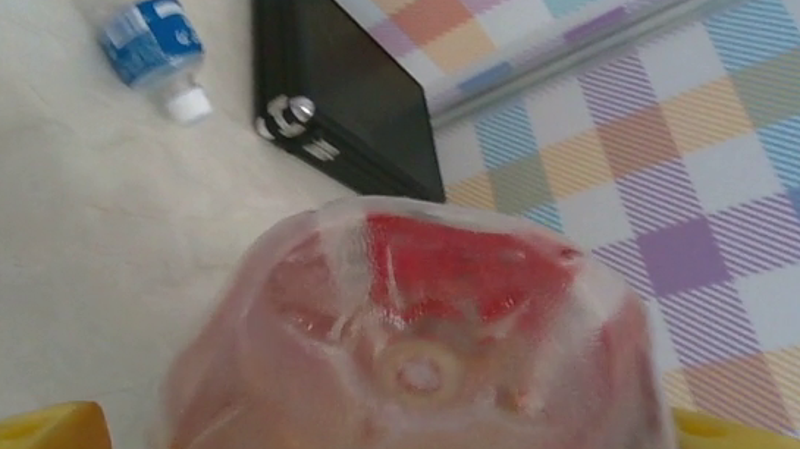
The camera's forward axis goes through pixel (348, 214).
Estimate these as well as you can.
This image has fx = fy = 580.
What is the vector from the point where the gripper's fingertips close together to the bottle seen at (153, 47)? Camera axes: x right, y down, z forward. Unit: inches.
[-5.5, -6.1, 12.6]
